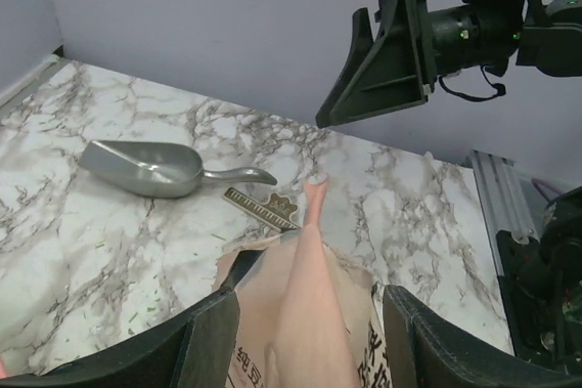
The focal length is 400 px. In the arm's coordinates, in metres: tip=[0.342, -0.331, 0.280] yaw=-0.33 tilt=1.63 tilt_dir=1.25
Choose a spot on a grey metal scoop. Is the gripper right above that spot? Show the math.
Grey metal scoop: pixel (160, 170)
Where the gripper would land: (308, 298)
Error right in the picture ≈ -0.151 m
Error up in the picture ≈ 0.315 m
Picture right, in the arm's axes = (cos(yaw), sin(yaw)) = (cos(-0.33), sin(-0.33)) = (0.946, -0.324)
Picture up, in the arm's axes = (-sin(yaw), cos(yaw)) = (0.324, 0.946)
Move = error right · picture right + error up · picture up = -0.151 · (0.946, -0.324) + 0.315 · (0.324, 0.946) = (-0.041, 0.347) m
New position = tip + move = (0.342, -0.331) + (-0.041, 0.347) = (0.301, 0.016) m
Distance to move = √((-0.041)² + 0.347²) = 0.349 m
Lined up (within 0.02 m)? 0.349 ≥ 0.02, so no
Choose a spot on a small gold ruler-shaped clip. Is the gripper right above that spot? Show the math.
Small gold ruler-shaped clip: pixel (274, 213)
Where the gripper would land: (308, 298)
Error right in the picture ≈ -0.006 m
Error up in the picture ≈ 0.297 m
Picture right, in the arm's axes = (cos(yaw), sin(yaw)) = (cos(-0.33), sin(-0.33)) = (0.946, -0.324)
Picture up, in the arm's axes = (-sin(yaw), cos(yaw)) = (0.324, 0.946)
Move = error right · picture right + error up · picture up = -0.006 · (0.946, -0.324) + 0.297 · (0.324, 0.946) = (0.091, 0.283) m
New position = tip + move = (0.342, -0.331) + (0.091, 0.283) = (0.433, -0.048) m
Distance to move = √(0.091² + 0.283²) = 0.297 m
Lined up (within 0.02 m)? 0.297 ≥ 0.02, so no
